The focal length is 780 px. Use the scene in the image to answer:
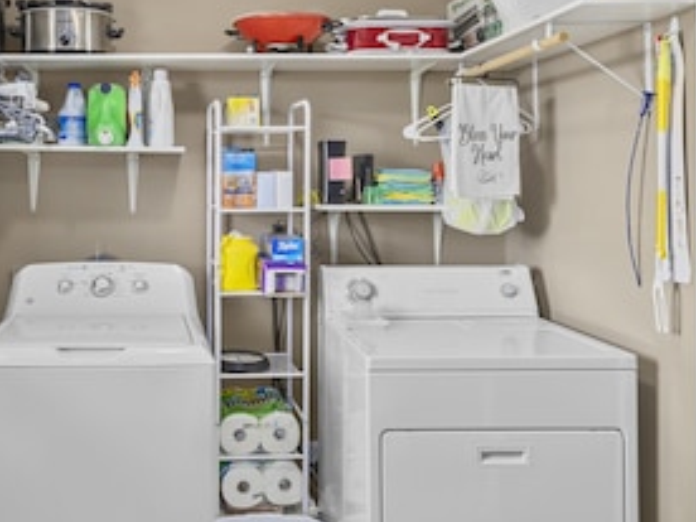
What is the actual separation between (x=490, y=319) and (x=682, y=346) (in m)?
0.72

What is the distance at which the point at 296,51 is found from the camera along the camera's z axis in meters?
2.73

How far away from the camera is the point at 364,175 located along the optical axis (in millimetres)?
2937

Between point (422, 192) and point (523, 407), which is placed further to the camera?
point (422, 192)

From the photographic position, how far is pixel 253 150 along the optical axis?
296 cm

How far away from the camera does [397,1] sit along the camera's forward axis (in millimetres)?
3056

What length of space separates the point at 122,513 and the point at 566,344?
1375mm

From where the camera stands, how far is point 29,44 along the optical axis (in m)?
2.50

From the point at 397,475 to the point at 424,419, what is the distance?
17 cm

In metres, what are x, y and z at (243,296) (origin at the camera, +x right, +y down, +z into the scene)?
(-0.41, 0.13, 2.96)

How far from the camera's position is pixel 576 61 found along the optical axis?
8.82ft

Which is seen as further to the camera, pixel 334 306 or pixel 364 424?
pixel 334 306

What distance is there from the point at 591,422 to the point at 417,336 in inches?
20.6

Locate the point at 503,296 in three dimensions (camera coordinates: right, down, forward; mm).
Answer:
(515, 113, 2934)

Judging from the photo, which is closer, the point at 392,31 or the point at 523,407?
the point at 523,407

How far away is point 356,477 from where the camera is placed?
239cm

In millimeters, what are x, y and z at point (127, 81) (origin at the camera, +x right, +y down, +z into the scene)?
(-835, -682, 2822)

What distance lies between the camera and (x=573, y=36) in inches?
99.4

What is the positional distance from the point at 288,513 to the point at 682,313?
1.40m

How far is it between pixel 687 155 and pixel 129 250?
1824 mm

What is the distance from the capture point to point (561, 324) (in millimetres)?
2882
